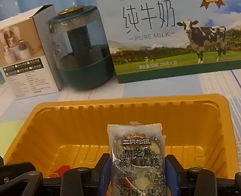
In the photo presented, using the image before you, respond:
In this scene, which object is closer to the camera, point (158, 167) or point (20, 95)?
point (158, 167)

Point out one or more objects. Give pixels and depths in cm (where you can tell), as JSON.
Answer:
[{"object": "clear packet", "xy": [136, 168]}, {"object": "orange tray", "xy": [127, 108], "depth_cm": 28.1}]

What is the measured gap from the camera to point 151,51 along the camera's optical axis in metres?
0.414

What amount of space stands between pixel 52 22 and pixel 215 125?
34.1cm

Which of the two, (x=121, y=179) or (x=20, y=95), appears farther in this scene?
(x=20, y=95)

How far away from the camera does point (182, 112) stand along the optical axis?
0.261 m

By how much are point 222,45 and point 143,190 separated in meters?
0.351

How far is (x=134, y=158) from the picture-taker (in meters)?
0.135

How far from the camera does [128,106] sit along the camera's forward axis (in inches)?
11.00

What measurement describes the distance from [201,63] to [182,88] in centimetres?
6.8

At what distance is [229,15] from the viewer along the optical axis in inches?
13.73

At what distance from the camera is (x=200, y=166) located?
24.9 centimetres

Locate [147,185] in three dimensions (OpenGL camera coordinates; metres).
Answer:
(0.015, -0.051, -0.124)

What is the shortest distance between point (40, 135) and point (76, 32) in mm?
205

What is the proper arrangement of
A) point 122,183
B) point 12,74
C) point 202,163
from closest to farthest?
point 122,183, point 202,163, point 12,74

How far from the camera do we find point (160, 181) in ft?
0.411

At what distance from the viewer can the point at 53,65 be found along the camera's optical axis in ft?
1.581

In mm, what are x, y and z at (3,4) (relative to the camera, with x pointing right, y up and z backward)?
(-527, 416, -838)
